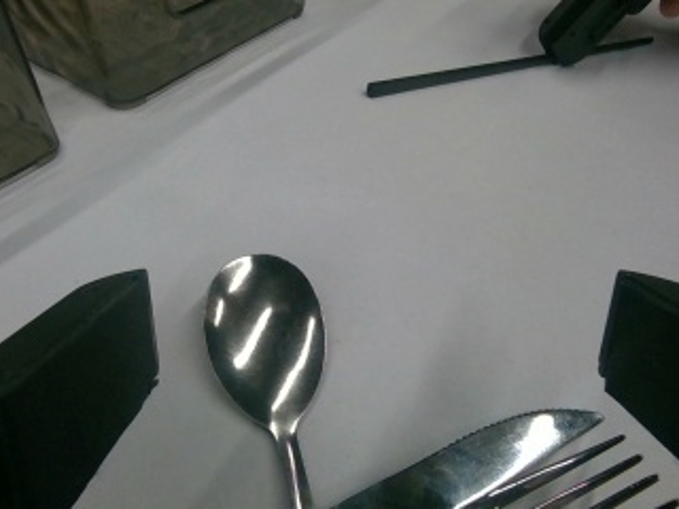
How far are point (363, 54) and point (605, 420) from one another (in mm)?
223

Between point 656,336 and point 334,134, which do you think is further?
point 334,134

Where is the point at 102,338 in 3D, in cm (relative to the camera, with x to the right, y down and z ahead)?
(-3.7, 1.3, 7.1)

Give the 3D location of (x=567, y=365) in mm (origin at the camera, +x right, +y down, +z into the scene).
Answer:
(75, 37, 152)

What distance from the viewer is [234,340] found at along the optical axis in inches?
5.19

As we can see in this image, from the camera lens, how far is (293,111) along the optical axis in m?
0.23

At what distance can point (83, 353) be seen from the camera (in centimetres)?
6.7

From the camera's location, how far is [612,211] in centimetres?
20.7

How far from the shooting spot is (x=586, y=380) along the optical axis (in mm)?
149

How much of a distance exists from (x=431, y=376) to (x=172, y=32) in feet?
0.61

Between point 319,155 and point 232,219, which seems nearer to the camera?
point 232,219

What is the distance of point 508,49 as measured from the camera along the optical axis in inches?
11.72

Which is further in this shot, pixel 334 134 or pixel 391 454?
pixel 334 134

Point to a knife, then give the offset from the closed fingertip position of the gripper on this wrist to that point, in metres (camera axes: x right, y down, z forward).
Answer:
(478, 454), offset (0.029, 0.047, 0.012)

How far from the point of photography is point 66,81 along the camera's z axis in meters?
0.22

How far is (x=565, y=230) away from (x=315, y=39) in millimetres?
180

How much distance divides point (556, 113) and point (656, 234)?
3.55 inches

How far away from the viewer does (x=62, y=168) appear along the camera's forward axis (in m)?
0.18

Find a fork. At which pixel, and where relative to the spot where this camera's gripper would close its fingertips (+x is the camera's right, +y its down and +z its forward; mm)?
(586, 478), offset (60, 55, 14)
